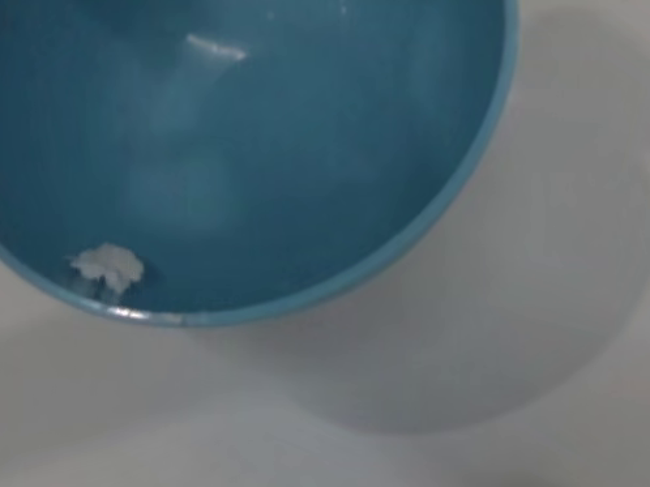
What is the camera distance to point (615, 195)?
0.968ft

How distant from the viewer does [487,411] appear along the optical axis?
0.249m

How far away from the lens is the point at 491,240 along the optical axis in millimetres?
296

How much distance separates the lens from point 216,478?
0.262 meters

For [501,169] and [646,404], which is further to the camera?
[501,169]

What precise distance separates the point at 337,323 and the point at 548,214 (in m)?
0.090

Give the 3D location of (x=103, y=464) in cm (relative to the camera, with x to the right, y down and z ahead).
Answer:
(-7.5, 7.5, 27.7)

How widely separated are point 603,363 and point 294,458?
4.10 inches

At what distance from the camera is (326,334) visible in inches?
11.29

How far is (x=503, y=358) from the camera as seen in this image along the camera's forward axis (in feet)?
0.857

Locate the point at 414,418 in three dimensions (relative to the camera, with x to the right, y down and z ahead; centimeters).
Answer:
(2.9, 5.6, 25.5)

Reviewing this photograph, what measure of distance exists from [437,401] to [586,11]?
0.708 ft

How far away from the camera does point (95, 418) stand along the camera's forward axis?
290 millimetres

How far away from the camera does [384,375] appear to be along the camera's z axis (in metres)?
0.269

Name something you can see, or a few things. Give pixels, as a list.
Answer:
- small white crumb (108, 267)

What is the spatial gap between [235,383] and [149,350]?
4.2 cm
